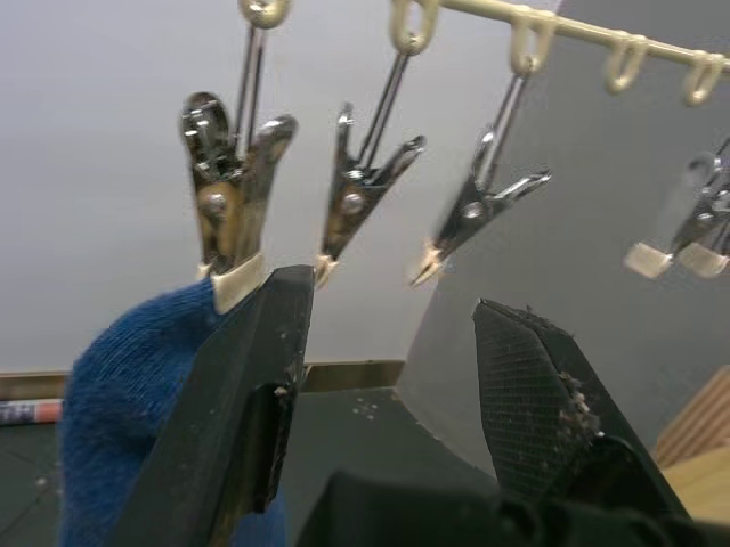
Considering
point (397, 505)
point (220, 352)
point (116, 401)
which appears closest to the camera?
point (397, 505)

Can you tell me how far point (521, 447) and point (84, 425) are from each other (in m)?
0.093

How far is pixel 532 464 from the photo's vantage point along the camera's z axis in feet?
0.236

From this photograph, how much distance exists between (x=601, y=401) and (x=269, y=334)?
0.171 ft

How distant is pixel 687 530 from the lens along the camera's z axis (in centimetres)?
5.3

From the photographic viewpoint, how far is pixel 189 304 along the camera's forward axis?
0.377 feet

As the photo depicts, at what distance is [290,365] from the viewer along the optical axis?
68 millimetres

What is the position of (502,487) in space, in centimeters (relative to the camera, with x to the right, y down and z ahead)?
(2.5, 3.9, 8.1)

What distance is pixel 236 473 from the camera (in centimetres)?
5.7

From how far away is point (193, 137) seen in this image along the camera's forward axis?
0.535ft

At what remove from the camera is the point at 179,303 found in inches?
4.48

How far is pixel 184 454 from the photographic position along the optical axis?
0.056 m

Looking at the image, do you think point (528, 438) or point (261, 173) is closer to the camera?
point (528, 438)

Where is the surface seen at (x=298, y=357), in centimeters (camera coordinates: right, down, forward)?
(-1.1, 1.3, 7.1)

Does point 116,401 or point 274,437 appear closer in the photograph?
point 274,437

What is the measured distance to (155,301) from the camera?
11.4 cm

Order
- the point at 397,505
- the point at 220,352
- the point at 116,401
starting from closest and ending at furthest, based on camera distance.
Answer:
the point at 397,505, the point at 220,352, the point at 116,401

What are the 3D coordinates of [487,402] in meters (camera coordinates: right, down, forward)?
(0.025, 0.027, 0.092)

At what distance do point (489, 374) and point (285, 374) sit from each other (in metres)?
0.046

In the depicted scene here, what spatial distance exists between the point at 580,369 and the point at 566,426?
1.1cm

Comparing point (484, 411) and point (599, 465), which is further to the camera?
point (484, 411)

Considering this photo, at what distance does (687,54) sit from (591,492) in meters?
0.224
